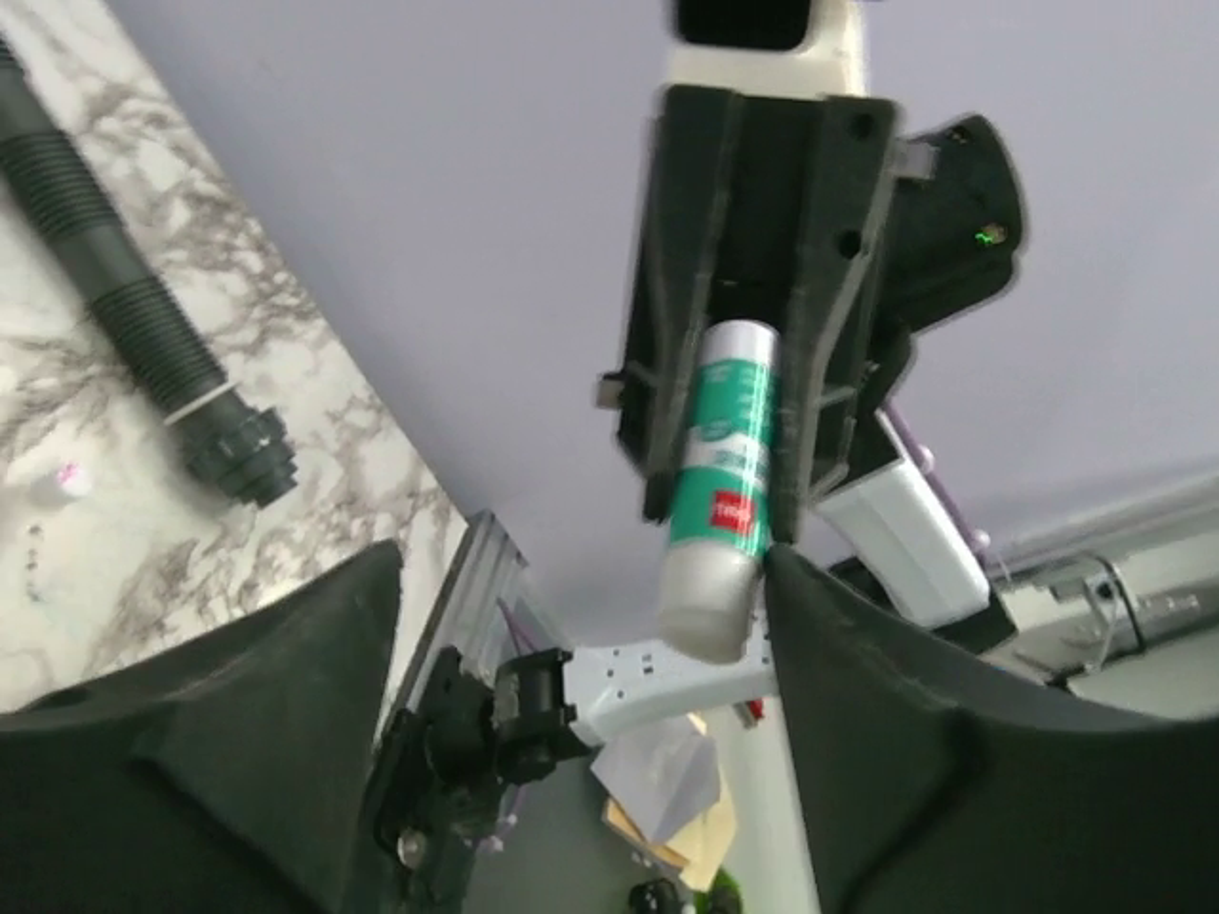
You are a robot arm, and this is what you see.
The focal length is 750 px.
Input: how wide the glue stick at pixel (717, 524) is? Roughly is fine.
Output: I'd say 2 centimeters.
